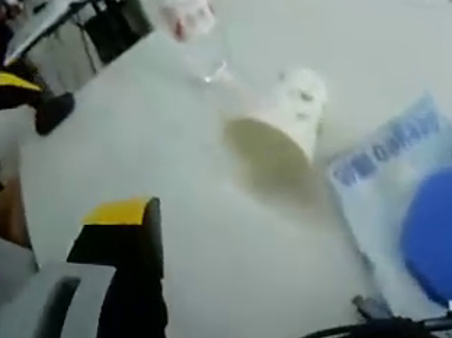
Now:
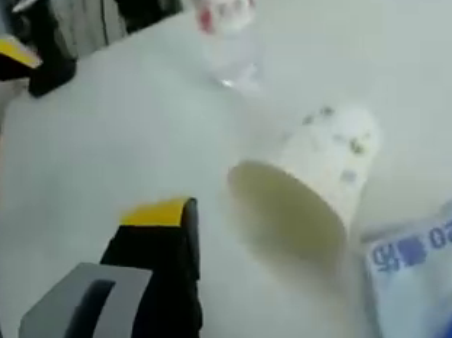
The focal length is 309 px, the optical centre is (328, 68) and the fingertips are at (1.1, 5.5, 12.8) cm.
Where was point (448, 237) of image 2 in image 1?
[390, 151]
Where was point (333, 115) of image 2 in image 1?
[285, 80]
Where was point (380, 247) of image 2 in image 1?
[338, 166]
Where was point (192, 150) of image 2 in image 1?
[190, 135]
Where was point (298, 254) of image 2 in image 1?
[276, 183]
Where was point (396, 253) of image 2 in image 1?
[351, 169]
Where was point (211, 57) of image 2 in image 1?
[191, 60]
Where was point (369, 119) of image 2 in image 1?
[316, 78]
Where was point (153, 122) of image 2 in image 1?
[154, 123]
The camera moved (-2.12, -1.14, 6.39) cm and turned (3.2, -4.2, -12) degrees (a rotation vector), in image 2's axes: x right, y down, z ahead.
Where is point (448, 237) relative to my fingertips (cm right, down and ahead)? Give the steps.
In image 1: (390, 151)
Lens distortion: too large to triangulate
Depth by eye ≈ 13.9 cm
Right of the camera ≈ 6.4 cm
Down from the camera ≈ 9.1 cm
From the fingertips = (right, down, depth) - fingertips = (6.4, 9.1, 13.9) - (1.1, 5.5, 12.8) = (5.3, 3.6, 1.1) cm
Between the fingers? no
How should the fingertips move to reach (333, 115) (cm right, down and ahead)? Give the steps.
In image 1: (285, 80)
Lens distortion: small
Corrected for the turn = (285, 80) rotated by (-3.2, 4.2, 12) degrees = (304, 90)
Disparity in x = 304 - 333 = -29 px
Pixels from centre = 304 - 328 = -24 px
Depth = (focal length * move right - pixels from centre * move ahead) / disparity = (309 * (-2.12) - (-24) * 6.39) / (-29) = (-655.08 - (-153.36)) / (-29) = -501.72 / (-29) = 17.3 cm
Right of the camera = (x - centre x) * depth / focal length = (333 - 328) * 17.3 / 309 = 0.3 cm
Down from the camera = (y - centre y) * depth / focal length = (115 - 68) * 17.3 / 309 = 2.6 cm
From the fingertips = (right, down, depth) - fingertips = (0.3, 2.6, 17.3) - (1.1, 5.5, 12.8) = (-0.8, -2.9, 4.5) cm
Between the fingers? no
